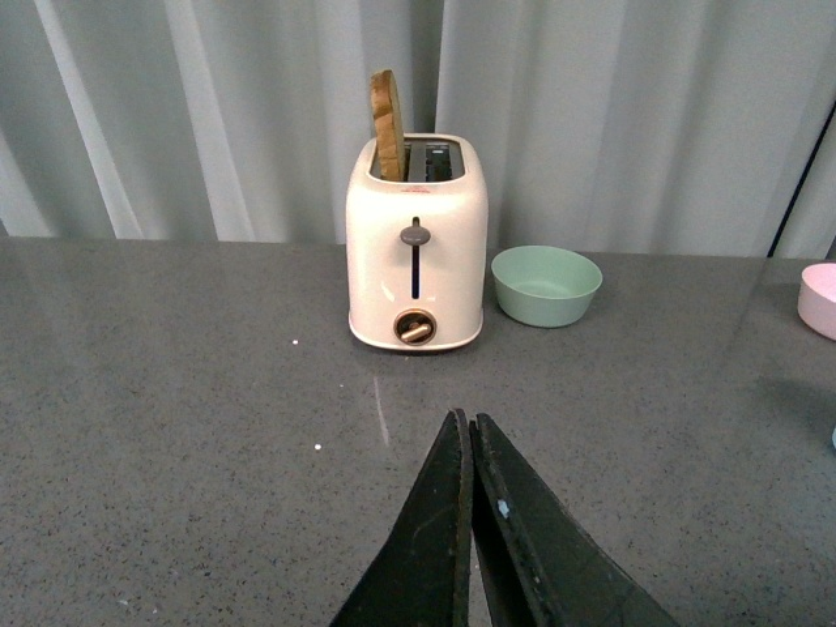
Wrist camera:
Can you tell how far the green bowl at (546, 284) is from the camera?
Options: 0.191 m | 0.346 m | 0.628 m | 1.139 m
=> 0.628 m
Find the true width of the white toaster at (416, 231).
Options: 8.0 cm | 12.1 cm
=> 12.1 cm
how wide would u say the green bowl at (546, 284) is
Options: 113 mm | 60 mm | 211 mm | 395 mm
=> 113 mm
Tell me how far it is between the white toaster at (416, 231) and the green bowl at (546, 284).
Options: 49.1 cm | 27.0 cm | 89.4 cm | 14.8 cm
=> 27.0 cm
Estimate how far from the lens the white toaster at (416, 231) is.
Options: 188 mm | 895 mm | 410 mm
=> 410 mm
